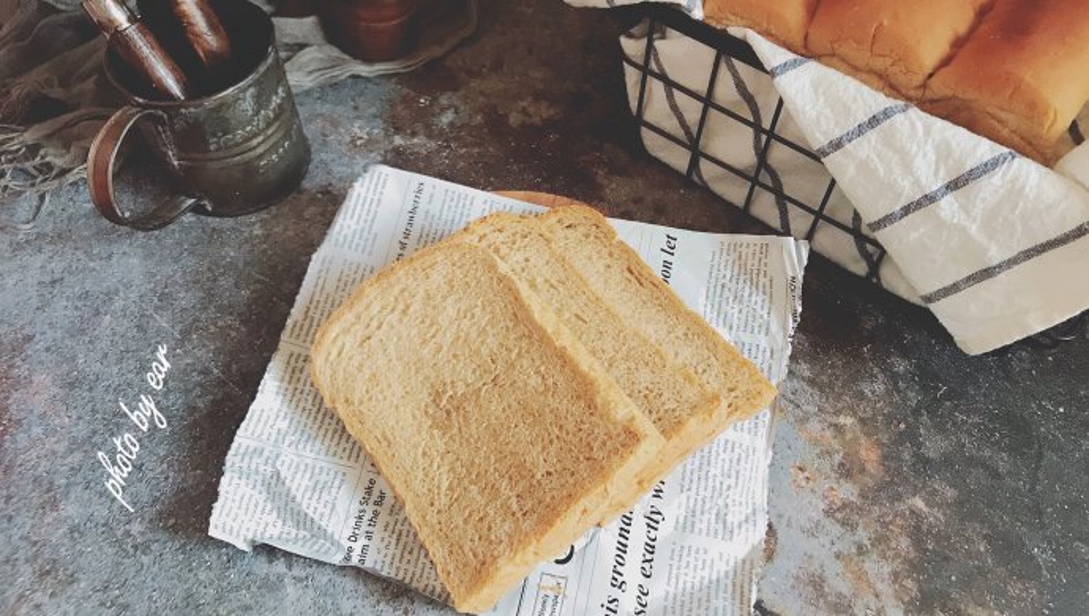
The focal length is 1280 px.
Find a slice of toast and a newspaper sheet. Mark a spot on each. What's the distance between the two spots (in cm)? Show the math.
Slice of toast: pixel (606, 343), depth ≈ 47.6 cm
Newspaper sheet: pixel (606, 564), depth ≈ 45.8 cm
Difference in the image plane ≈ 7.8 cm
Depth difference = 47.6 - 45.8 = 1.8 cm
Straight-line distance = √(difference in the image plane² + depth difference²) = √(7.8² + 1.8²) = 8.0 cm
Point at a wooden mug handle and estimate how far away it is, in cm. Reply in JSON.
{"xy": [106, 174], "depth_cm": 48.2}
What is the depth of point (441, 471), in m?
0.455
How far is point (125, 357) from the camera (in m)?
0.510
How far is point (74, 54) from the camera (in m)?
0.584
